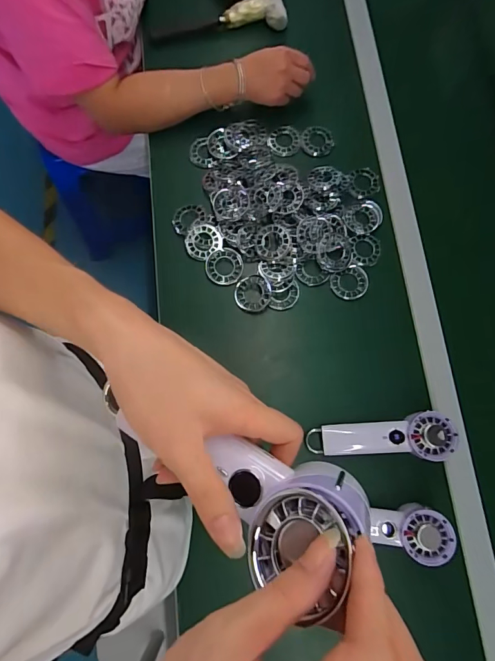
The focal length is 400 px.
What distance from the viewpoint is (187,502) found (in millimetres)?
431

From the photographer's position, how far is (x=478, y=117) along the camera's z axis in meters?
1.126

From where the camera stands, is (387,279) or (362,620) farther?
(387,279)

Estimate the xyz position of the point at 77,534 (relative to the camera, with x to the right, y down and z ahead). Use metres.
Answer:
(-0.119, 0.142, 0.278)

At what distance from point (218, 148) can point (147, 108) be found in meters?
0.133

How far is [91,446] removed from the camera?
30.2 cm

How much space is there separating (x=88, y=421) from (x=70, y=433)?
25 millimetres

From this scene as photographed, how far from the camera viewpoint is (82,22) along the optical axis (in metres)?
0.585

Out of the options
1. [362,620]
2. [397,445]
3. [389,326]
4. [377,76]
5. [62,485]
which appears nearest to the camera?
[362,620]

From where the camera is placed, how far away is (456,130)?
3.796 feet

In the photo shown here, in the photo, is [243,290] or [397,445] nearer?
[397,445]

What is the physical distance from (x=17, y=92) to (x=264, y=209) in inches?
21.76

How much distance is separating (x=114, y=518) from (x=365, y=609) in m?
0.218

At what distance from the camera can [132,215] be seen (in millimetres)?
1176

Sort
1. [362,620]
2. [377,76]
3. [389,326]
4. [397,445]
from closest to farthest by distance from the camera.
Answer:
[362,620]
[397,445]
[389,326]
[377,76]

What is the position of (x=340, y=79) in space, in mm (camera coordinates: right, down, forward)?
(315, -848, 1354)

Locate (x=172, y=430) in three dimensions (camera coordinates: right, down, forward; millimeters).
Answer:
(-39, 52, 207)

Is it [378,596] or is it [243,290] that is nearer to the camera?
[378,596]

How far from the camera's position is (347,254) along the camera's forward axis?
646 millimetres

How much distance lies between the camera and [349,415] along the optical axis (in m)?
0.575

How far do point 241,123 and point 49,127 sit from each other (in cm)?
43.3

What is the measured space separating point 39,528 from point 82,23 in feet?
2.213

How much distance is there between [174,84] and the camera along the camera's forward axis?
66.6cm
